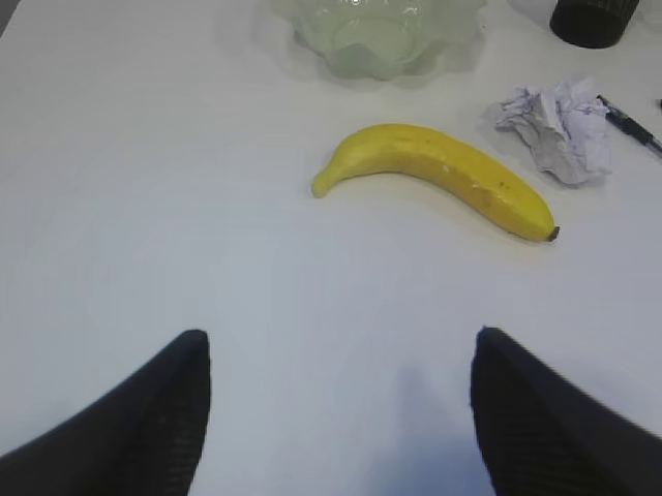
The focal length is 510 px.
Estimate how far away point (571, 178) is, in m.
0.428
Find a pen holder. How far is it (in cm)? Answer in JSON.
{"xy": [584, 23], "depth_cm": 55.5}
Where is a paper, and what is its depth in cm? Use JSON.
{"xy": [560, 121], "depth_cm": 43.8}
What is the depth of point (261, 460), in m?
0.309
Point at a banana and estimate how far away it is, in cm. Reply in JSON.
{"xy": [419, 152], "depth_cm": 42.1}
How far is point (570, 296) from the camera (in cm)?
38.1
